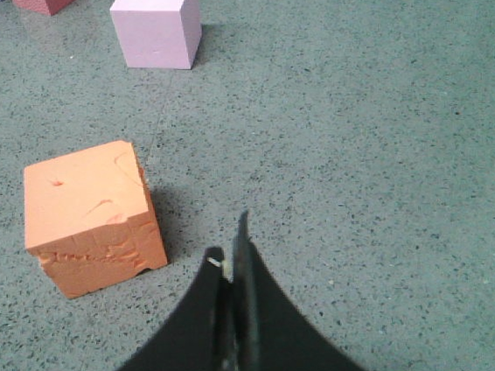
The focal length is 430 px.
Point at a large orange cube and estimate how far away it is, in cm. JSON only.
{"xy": [93, 234], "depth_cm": 22.5}
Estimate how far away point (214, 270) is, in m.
0.097
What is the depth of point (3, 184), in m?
0.328
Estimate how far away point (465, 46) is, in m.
0.395
